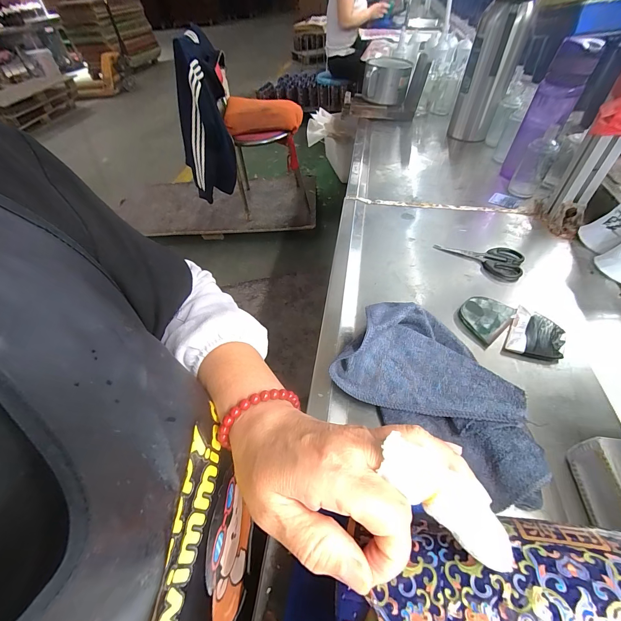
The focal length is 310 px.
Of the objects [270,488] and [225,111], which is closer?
[270,488]

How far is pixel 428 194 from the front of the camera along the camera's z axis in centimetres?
65.5

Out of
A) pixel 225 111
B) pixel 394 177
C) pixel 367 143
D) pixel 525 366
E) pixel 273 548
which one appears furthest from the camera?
pixel 225 111

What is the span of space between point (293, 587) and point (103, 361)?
7.67 inches

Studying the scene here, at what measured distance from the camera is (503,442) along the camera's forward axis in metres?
0.268

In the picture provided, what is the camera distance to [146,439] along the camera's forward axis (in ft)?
0.517

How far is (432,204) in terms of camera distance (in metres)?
0.622

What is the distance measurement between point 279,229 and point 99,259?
4.878ft

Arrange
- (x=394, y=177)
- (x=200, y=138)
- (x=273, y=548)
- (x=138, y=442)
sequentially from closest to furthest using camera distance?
(x=138, y=442), (x=273, y=548), (x=394, y=177), (x=200, y=138)

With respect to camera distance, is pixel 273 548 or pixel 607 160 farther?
pixel 607 160

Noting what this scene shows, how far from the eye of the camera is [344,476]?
15.3 cm

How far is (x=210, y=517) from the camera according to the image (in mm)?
209

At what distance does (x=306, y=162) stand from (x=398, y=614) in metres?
2.617

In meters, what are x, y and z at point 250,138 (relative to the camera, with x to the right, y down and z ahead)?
(-0.280, -0.805, 1.435)

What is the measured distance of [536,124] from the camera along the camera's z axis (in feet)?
2.102

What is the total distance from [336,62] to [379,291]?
243.3cm

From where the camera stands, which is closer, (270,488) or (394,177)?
(270,488)

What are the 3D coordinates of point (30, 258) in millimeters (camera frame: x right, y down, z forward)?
(-140, -26, 153)

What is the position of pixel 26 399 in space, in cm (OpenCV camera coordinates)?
(-11.4, 3.6, 12.3)

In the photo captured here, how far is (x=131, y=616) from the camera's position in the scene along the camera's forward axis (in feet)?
0.407

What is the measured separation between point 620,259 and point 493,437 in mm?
401

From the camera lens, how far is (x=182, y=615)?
0.587ft

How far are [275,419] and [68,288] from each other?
142 millimetres
